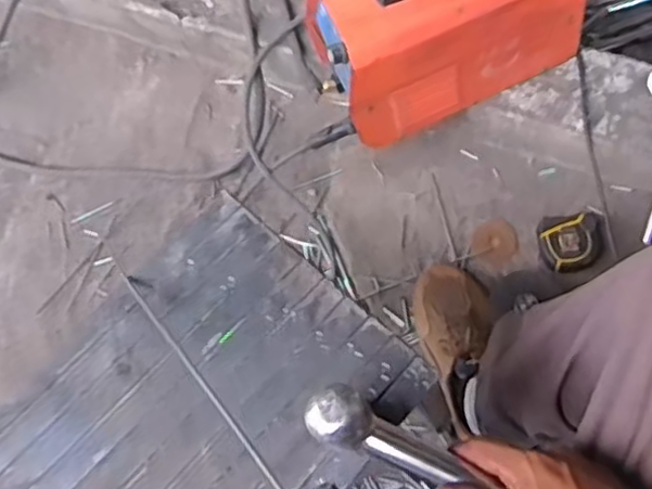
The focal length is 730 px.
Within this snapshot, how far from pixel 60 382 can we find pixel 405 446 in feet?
0.950

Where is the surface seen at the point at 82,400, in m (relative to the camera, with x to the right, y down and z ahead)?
(-0.181, 0.119, 0.623)

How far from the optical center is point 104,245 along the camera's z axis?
3.717ft

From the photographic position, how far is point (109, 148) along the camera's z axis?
3.950 feet

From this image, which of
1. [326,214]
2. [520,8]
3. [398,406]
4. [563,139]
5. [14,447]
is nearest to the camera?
[398,406]

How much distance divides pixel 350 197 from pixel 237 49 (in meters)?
0.289

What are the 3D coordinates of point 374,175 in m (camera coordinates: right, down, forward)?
(0.076, -0.104, 1.084)

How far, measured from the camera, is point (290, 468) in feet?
1.870

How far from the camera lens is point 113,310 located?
2.109 feet

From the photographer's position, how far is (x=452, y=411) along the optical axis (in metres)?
0.847

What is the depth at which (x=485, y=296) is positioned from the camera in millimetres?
940

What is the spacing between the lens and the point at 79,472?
60.3 cm

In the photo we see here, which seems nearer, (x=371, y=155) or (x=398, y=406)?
(x=398, y=406)

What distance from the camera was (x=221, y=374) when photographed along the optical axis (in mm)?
606

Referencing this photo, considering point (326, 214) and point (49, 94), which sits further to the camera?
point (49, 94)

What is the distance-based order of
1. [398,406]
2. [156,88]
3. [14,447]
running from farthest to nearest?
[156,88]
[14,447]
[398,406]

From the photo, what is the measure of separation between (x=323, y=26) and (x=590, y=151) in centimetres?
38.9

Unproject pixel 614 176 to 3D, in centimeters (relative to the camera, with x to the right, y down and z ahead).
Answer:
(39.0, -9.1, 93.1)

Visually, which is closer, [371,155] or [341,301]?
[341,301]

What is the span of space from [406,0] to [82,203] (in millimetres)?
604

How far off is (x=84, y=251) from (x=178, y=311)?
55.6cm

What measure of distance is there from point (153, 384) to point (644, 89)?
0.709 m

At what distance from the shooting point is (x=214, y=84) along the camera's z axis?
1212mm
